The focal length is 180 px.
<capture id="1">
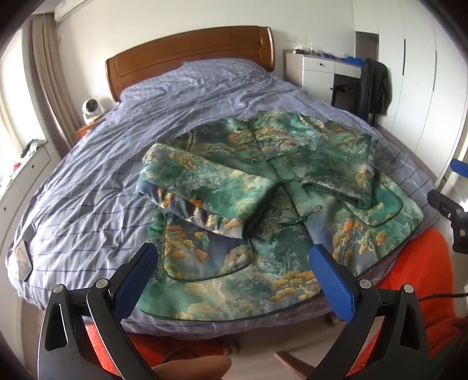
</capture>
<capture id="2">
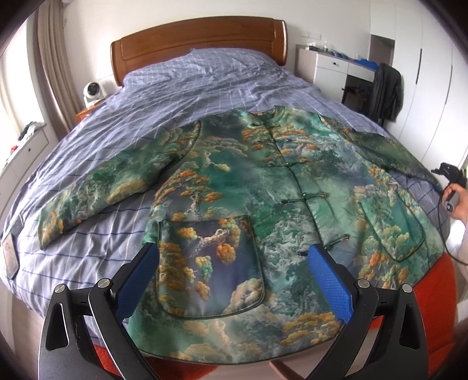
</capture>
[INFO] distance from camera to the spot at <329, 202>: 27.2 cm
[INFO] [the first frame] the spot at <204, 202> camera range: 31.3 cm
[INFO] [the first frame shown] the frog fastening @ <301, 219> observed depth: 28.8 cm
